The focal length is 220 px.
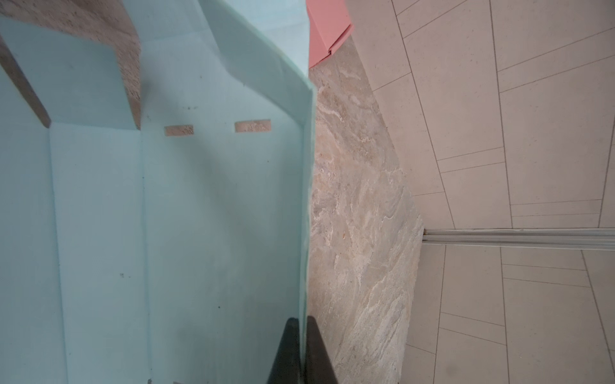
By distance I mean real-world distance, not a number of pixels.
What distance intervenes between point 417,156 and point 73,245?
24.66 inches

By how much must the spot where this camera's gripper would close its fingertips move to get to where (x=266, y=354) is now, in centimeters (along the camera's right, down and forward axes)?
(-1.3, 1.9, 1.5)

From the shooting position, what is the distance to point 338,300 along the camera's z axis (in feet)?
1.04

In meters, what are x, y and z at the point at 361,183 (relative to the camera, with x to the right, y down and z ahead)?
(0.121, -0.040, 0.399)

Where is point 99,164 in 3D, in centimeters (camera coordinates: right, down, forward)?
(-11.0, -2.3, 12.2)

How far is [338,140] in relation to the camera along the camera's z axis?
1.151ft

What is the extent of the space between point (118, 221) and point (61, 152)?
4.3cm

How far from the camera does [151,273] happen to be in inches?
5.11

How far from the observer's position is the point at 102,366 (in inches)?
4.98

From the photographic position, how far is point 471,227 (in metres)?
0.62

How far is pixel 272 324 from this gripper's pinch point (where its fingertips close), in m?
0.02

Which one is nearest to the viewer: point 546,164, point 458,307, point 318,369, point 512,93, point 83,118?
point 318,369

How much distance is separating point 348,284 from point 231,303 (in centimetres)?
26.5

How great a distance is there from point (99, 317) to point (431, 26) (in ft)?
1.85

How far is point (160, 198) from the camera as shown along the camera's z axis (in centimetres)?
12.5

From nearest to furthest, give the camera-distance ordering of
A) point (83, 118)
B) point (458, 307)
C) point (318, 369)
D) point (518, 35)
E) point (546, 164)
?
point (318, 369)
point (83, 118)
point (518, 35)
point (546, 164)
point (458, 307)

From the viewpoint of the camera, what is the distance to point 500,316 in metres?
0.49

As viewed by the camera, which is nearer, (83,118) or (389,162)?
(83,118)

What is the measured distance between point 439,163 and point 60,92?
0.64m

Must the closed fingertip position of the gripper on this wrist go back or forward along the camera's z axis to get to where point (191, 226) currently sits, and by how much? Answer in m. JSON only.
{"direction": "forward", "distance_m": 0.027}

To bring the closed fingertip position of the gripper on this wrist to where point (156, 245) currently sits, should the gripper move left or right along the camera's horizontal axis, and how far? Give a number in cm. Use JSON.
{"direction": "left", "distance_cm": 8.1}

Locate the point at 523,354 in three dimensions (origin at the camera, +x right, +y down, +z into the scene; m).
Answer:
(0.459, 0.276, 0.433)

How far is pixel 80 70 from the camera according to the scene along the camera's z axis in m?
0.10

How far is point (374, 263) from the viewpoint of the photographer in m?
0.41

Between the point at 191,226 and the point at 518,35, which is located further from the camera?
the point at 518,35

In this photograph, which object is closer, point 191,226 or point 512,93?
point 191,226

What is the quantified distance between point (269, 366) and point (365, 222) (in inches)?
12.79
